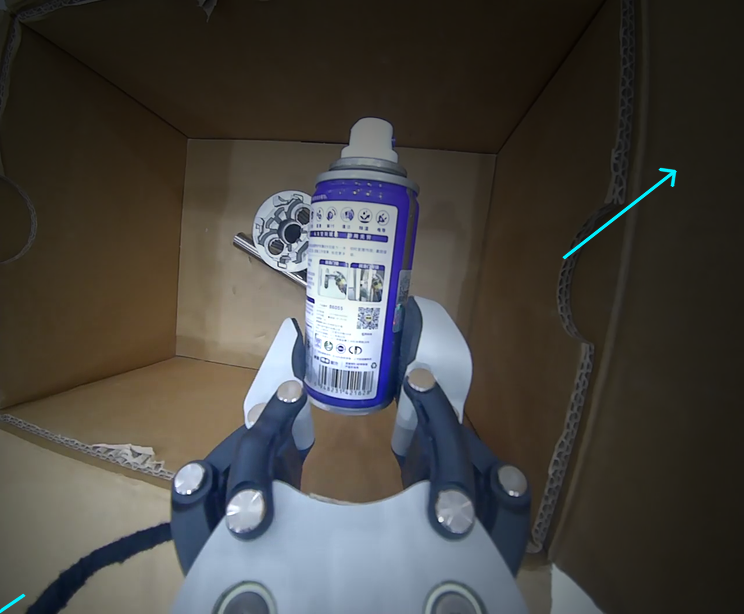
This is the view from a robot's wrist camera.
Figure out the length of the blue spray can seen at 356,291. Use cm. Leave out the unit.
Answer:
11.1
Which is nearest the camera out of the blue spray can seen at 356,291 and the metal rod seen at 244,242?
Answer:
blue spray can
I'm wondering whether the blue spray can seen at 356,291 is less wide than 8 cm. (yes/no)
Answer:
yes
